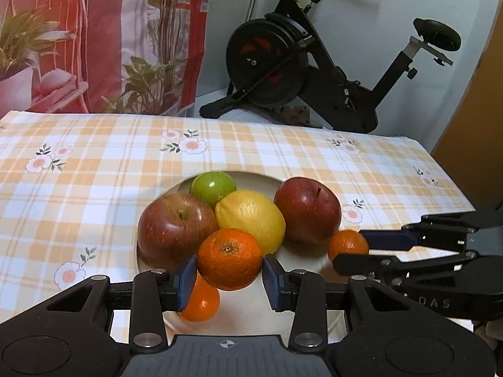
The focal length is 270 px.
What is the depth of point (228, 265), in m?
0.139
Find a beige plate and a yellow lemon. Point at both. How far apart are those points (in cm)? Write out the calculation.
Beige plate: at (255, 316), depth: about 20.9 cm
Yellow lemon: at (252, 218), depth: about 21.5 cm
Gap across the image: about 8.2 cm
Depth gap = 21.5 - 20.9 = 0.6 cm
Straight-line distance = sqrt(gap across the image^2 + depth gap^2) = sqrt(8.2^2 + 0.6^2) = 8.2 cm
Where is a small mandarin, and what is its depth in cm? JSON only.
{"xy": [202, 304], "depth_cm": 18.4}
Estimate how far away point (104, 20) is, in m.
0.489
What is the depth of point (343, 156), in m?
0.411
